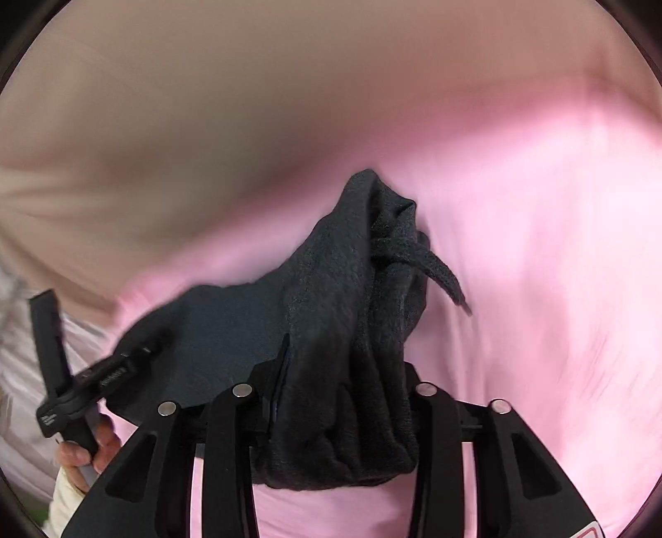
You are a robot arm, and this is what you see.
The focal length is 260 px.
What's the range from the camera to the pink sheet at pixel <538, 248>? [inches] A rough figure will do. About 6 in
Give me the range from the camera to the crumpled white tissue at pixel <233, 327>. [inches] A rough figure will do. The camera can't see the crumpled white tissue from here.
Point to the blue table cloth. No blue table cloth in view, so I can't say.
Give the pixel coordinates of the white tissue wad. The camera can't see the white tissue wad from here.
